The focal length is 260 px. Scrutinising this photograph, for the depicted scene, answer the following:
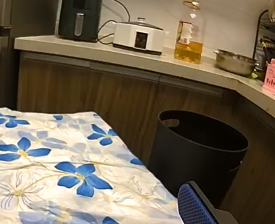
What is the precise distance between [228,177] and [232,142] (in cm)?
13.3

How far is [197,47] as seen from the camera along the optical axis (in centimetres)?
134.6

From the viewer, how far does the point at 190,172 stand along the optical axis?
48.6 cm

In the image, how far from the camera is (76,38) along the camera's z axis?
1.260 m

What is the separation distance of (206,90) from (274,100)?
1.294ft

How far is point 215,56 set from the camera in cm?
157.5

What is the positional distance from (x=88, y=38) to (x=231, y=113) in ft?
2.670

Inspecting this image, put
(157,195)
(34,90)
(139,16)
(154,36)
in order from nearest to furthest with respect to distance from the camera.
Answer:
(157,195) < (34,90) < (154,36) < (139,16)

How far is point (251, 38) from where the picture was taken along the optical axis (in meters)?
1.547

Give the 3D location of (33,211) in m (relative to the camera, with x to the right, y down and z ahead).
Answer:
(-0.131, 0.132, 0.294)

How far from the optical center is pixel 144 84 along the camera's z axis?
106.3 cm

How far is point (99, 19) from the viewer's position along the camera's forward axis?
136.9 centimetres

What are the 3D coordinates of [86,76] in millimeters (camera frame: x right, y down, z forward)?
(-214, -151, 1051)

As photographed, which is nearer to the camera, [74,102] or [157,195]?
[157,195]

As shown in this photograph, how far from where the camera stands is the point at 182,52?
135.8cm

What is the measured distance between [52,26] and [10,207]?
1.362 m

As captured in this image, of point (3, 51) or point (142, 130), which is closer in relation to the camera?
point (3, 51)

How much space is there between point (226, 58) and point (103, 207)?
125.4cm

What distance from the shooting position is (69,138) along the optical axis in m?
0.549

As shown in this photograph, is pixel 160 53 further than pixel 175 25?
No

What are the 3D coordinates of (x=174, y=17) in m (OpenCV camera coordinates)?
(0.257, -0.583, 1.507)

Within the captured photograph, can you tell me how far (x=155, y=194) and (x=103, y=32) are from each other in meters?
1.221

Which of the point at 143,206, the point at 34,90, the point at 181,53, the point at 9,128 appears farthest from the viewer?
the point at 181,53
